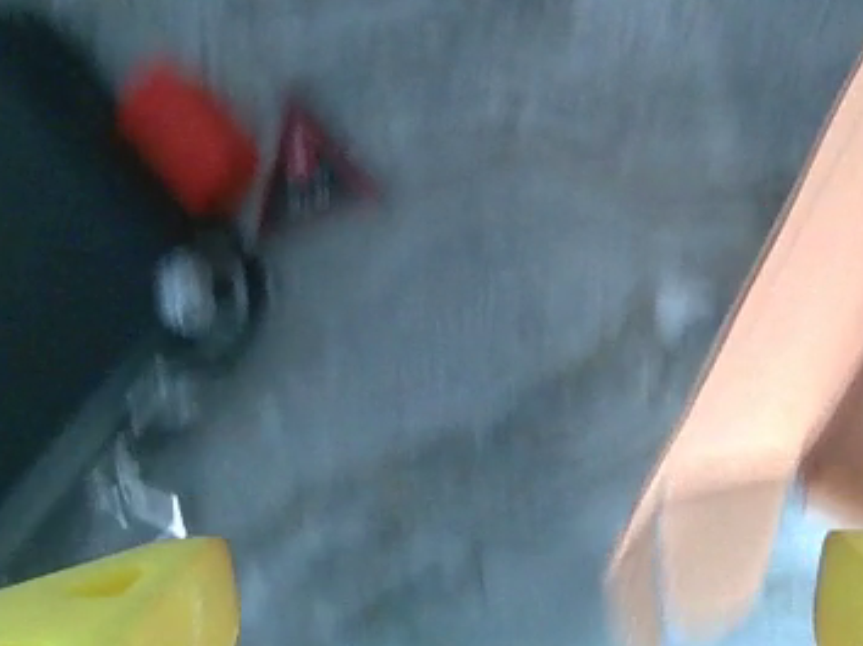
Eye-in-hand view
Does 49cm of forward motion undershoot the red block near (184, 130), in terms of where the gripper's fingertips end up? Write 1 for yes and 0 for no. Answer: 0
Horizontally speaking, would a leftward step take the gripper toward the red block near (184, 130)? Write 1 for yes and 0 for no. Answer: 1
